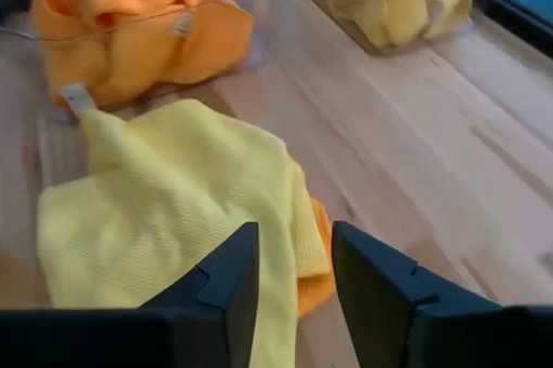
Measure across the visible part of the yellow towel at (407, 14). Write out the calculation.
True size ≈ 14.3 cm
Endpoints: (334, 14), (468, 14)
Apparent size = 468 - 334 = 134 px
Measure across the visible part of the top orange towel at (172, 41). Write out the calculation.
True size ≈ 18.0 cm
Endpoints: (42, 45), (248, 39)
Apparent size = √((248 - 42)² + (45 - 39)²) = 206 px
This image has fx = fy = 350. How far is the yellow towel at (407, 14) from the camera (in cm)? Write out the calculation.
Depth = focal length × true size / apparent size = 350 × 14.3 / 134 = 37.4 cm
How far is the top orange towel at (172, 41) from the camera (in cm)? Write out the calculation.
Depth = focal length × true size / apparent size = 350 × 18.0 / 206 = 30.6 cm
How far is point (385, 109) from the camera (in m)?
0.329
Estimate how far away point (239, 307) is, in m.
0.068
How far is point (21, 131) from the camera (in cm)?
33.0
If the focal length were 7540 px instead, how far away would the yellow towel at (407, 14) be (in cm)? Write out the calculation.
Depth = focal length × true size / apparent size = 7540 × 14.3 / 134 = 804.6 cm
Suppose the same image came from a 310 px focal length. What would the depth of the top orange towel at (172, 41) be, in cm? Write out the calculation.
Depth = focal length × true size / apparent size = 310 × 18.0 / 206 = 27.1 cm
